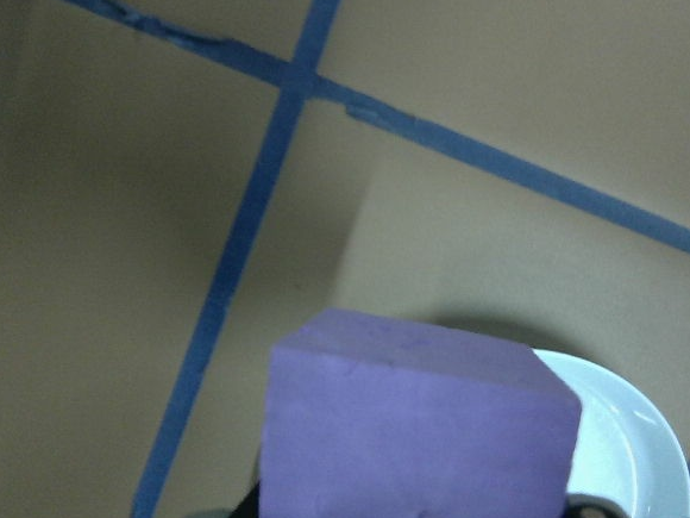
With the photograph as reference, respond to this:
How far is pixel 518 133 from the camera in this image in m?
0.227

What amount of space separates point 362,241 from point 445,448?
0.129m

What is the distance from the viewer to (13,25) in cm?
20.6

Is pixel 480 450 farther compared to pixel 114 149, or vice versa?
pixel 114 149

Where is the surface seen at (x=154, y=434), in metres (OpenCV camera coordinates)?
(-0.083, 0.076, 0.241)

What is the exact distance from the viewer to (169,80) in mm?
213

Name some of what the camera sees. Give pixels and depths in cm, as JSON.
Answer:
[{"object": "purple block", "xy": [421, 444], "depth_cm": 11.3}]

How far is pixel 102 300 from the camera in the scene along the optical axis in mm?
230

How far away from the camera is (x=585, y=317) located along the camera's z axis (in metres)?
0.244

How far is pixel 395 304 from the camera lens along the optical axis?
0.237 metres

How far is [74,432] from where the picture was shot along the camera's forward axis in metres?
0.239

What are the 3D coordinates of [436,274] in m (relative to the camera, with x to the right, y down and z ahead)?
(0.039, 0.007, 0.236)

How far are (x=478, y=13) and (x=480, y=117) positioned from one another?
4.0 centimetres

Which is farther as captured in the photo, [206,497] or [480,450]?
[206,497]

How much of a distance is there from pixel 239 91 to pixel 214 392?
0.127 meters

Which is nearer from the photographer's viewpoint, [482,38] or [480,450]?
[480,450]

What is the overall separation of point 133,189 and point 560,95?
17.8cm

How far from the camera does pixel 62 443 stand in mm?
239
